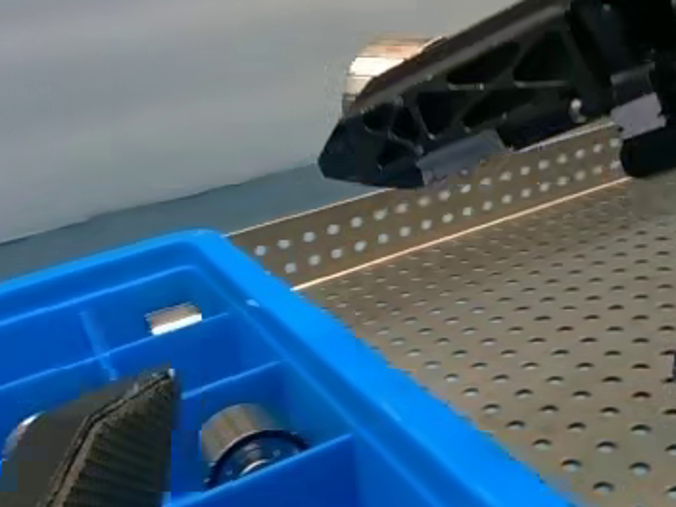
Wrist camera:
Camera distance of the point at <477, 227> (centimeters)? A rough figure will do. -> It's 51 centimeters away.
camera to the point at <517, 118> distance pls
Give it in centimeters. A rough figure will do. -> Somewhere near 17 centimeters.
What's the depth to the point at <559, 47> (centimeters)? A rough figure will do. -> It's 15 centimeters away.
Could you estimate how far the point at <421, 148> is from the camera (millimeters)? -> Maybe 184 millimeters.
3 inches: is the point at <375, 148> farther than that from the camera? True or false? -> True
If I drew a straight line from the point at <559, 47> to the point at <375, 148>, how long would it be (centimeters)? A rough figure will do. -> Estimated: 5 centimeters.
